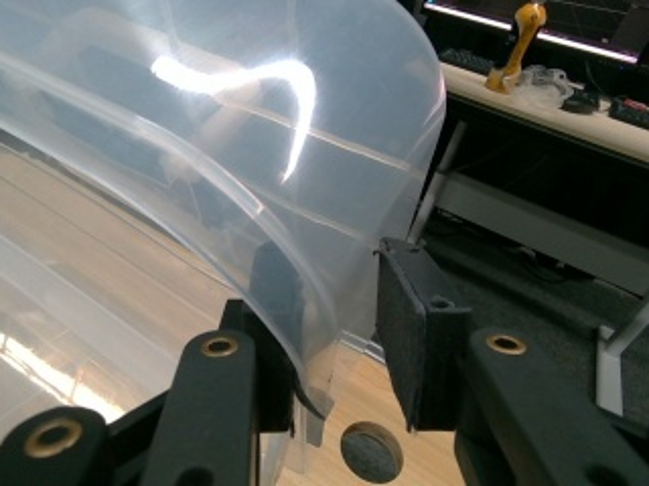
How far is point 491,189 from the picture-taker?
4.905 ft

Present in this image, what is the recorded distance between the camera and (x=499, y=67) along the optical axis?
1.052m

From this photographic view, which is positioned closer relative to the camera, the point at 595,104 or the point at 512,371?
the point at 512,371

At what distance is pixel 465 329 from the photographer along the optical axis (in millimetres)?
76

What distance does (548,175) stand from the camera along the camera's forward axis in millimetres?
1600

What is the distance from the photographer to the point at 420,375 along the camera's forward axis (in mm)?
78

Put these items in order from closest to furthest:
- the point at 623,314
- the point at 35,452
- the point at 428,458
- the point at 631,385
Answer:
the point at 35,452
the point at 428,458
the point at 631,385
the point at 623,314

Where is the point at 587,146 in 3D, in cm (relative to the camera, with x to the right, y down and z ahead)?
(48.5, -17.8, 83.7)

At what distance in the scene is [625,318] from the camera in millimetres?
1711

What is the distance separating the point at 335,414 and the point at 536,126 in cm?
74.1

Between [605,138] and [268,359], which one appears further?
[605,138]

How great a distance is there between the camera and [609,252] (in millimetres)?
1398

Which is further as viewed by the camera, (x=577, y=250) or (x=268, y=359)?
(x=577, y=250)

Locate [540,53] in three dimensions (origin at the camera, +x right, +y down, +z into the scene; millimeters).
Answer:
(589, -520, 1232)

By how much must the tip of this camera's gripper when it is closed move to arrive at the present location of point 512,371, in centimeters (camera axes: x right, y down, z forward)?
(2.5, 1.2, -4.7)

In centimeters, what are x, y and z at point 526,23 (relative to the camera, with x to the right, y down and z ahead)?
(43.5, -47.6, 97.1)

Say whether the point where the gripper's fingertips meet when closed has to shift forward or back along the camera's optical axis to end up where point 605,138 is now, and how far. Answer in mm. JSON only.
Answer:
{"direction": "forward", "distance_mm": 799}

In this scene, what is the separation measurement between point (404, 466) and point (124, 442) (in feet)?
1.052

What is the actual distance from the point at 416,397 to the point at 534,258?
198.5cm

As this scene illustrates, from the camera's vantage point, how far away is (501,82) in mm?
1031

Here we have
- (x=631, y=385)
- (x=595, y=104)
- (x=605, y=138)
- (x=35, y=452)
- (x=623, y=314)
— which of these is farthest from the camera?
(x=623, y=314)

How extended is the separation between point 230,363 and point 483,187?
5.083 feet

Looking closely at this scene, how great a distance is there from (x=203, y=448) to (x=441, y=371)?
0.143 feet

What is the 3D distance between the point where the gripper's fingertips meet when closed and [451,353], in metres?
0.042

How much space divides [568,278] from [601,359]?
18.09 inches

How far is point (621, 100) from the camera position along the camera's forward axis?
120.4 cm

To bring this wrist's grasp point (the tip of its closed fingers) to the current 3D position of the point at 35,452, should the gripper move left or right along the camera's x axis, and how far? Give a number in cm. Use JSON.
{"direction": "left", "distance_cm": 3.7}
